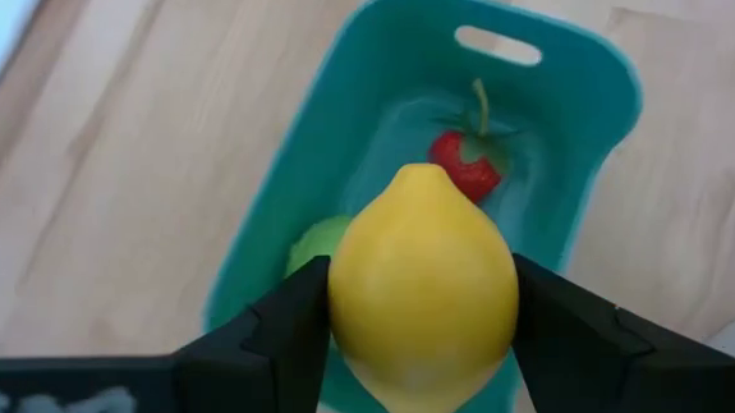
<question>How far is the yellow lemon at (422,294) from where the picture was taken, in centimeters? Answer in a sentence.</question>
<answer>From the viewpoint of this photo, the yellow lemon at (422,294) is 7.7 centimeters away.</answer>
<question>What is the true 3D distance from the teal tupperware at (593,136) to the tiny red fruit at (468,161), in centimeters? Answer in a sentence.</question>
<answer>The distance separating the teal tupperware at (593,136) and the tiny red fruit at (468,161) is roughly 4.4 centimeters.</answer>
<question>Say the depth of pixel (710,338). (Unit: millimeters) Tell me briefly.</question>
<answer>The camera is separated from pixel (710,338) by 161 millimeters.</answer>
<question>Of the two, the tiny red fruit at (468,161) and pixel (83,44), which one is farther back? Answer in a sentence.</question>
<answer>Between the tiny red fruit at (468,161) and pixel (83,44), the greater distance from the camera belongs to pixel (83,44).</answer>
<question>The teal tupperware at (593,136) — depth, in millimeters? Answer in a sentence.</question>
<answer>The teal tupperware at (593,136) lies at roughly 144 millimeters from the camera.</answer>
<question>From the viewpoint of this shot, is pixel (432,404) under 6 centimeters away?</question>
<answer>no</answer>
